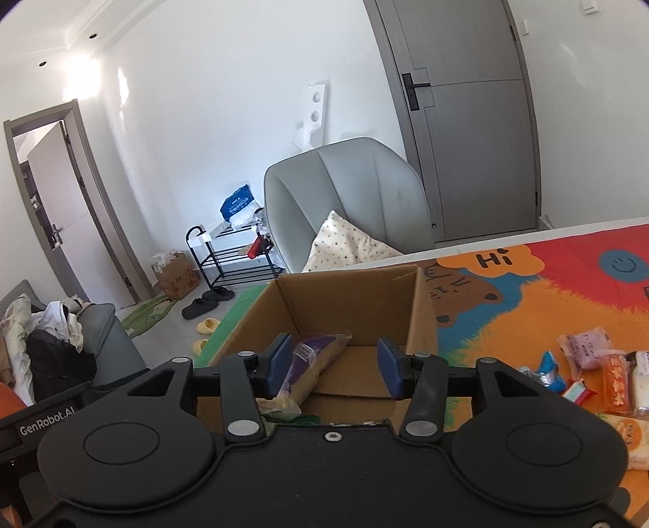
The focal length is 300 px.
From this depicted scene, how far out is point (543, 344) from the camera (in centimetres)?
25.1

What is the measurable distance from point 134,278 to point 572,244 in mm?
2949

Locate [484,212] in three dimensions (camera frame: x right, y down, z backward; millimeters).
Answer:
(978, -362, -1766)

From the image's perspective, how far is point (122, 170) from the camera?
2.061 metres

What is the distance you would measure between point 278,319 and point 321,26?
1797mm

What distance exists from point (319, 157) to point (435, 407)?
0.887 meters

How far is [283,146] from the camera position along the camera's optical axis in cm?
179.2

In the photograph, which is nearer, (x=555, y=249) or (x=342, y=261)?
(x=555, y=249)

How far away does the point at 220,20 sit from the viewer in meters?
1.371

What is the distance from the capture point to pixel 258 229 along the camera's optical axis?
1799 mm

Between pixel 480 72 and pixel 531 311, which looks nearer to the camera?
pixel 531 311

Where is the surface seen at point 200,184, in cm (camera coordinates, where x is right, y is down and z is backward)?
(-97.9, -61.7, -203.2)

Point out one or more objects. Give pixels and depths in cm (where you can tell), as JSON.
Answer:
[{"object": "green-printed wrapper", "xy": [290, 413], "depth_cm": 21.3}, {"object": "purple-and-tan snack bag", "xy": [308, 365], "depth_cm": 26.5}, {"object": "grey chair", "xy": [349, 191], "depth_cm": 87.5}, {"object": "colourful mat", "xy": [527, 292], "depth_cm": 32.3}, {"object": "cardboard box", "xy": [405, 301]}]

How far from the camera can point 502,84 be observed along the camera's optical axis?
133.1cm

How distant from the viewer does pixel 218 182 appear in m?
2.004

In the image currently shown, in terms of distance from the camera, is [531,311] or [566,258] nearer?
[531,311]

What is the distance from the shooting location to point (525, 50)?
113.0cm

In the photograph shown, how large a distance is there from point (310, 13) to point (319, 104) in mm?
611
